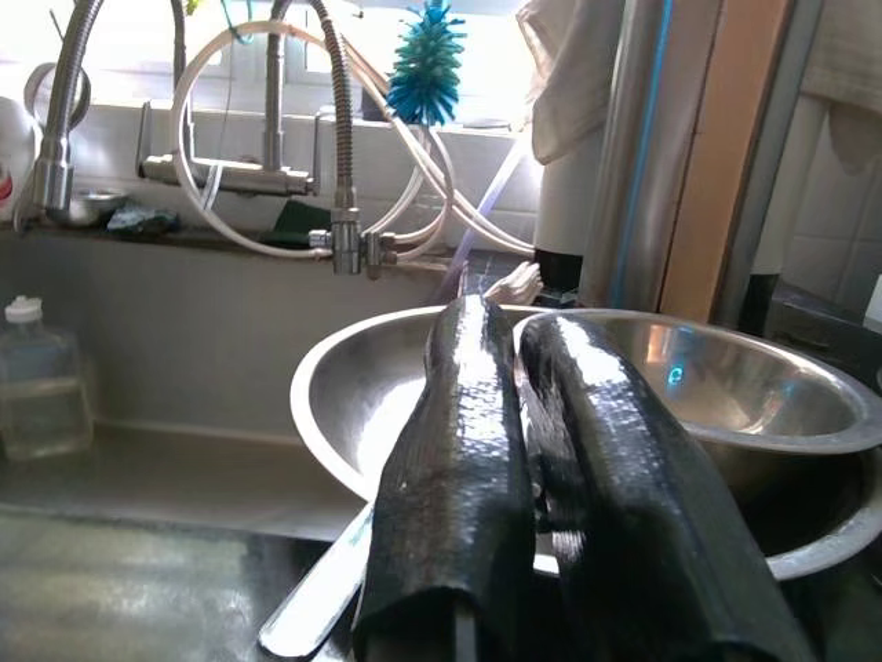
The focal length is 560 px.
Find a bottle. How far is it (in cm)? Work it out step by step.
Location: (44, 410)
Edges: (22, 296), (51, 453)
Size in the image = sqrt((51 - 22)^2 + (453 - 296)^2) = 160 px
Actual size: about 16.4 cm
Distance = focal length * actual size / size in the image = 560 * 16.4 / 160 = 57.4 cm
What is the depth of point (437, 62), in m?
0.426
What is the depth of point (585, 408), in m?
0.066
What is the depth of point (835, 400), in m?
0.176
